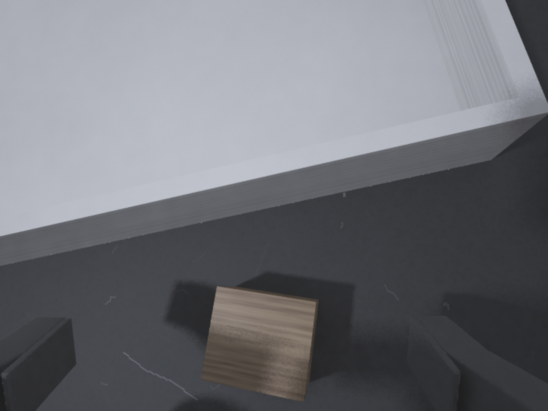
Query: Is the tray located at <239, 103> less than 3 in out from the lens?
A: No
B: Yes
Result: A
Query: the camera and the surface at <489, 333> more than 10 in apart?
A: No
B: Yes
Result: A
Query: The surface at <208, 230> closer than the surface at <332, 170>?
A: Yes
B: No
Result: B
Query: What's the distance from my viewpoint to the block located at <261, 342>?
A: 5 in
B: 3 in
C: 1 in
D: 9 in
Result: A
